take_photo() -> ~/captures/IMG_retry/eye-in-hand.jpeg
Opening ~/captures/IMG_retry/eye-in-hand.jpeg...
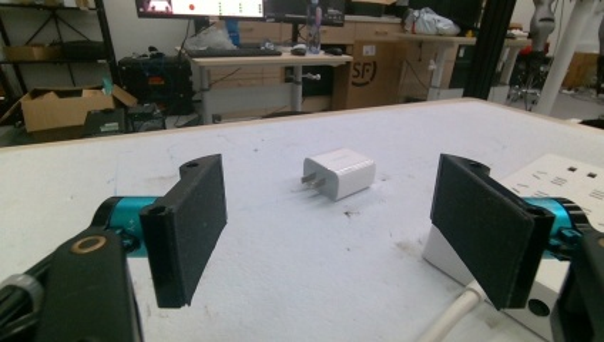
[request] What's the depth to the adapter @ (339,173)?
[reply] 26 centimeters
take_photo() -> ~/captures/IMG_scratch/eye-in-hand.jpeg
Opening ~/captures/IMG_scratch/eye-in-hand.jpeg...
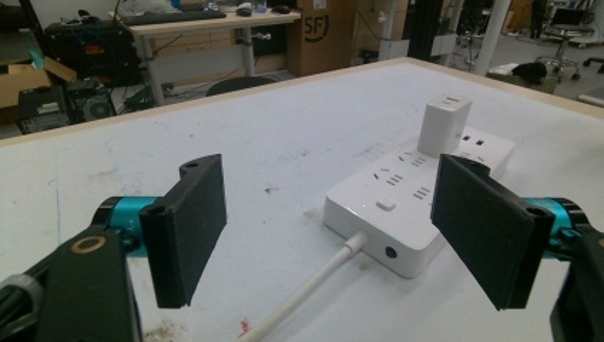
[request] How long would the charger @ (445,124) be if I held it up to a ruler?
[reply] 6 centimeters
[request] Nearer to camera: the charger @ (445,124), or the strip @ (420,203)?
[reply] the strip
